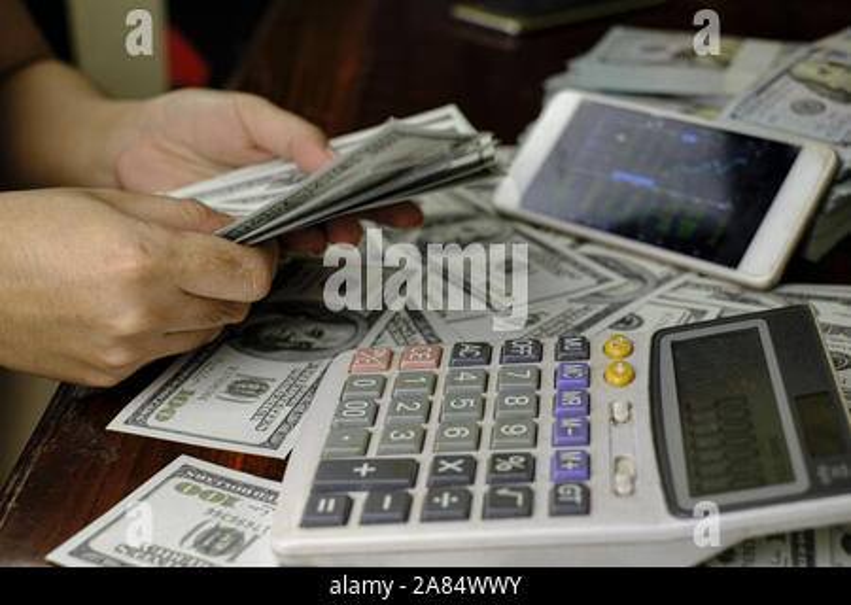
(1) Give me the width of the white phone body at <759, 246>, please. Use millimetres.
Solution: 61
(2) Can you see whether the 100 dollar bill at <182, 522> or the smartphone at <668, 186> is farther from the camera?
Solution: smartphone
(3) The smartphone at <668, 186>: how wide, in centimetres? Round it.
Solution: 6
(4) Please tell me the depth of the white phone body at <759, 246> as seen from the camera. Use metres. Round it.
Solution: 0.63
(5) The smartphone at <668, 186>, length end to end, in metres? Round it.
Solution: 0.13
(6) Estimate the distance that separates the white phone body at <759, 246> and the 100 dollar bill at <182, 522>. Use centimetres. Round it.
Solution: 27
